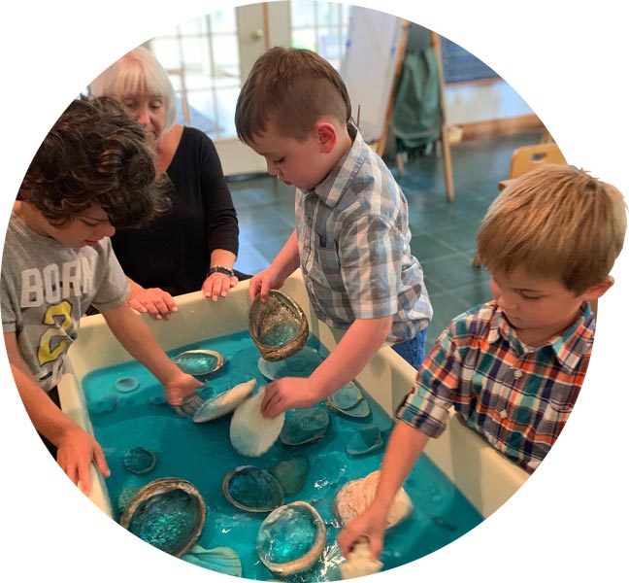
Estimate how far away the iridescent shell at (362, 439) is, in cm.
83.5
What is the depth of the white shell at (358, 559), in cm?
68.0
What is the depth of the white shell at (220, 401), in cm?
89.5
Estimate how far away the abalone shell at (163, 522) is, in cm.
75.8
